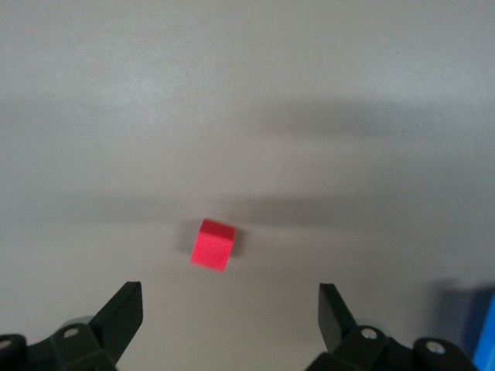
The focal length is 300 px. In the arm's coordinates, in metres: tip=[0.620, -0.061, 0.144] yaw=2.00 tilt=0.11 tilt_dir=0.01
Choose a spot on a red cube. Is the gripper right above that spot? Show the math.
Red cube: at (213, 243)
Going straight down, the gripper lands at: (245, 223)
Offset right in the picture ≈ -0.028 m
Offset up in the picture ≈ -0.011 m
Picture right, in the arm's axes = (cos(yaw), sin(yaw)) = (cos(2.00), sin(2.00)) = (-0.416, 0.909)
Picture up, in the arm's axes = (-sin(yaw), cos(yaw)) = (-0.909, -0.416)
Move = offset right · picture right + offset up · picture up = -0.028 · (-0.416, 0.909) + (-0.011) · (-0.909, -0.416) = (0.022, -0.021) m
Goal = tip + move = (0.620, -0.061) + (0.022, -0.021) = (0.642, -0.082) m
Distance to move = √(0.022² + (-0.021)²) = 0.030 m
Lined up (within 0.02 m)? 0.030 ≥ 0.02, so no
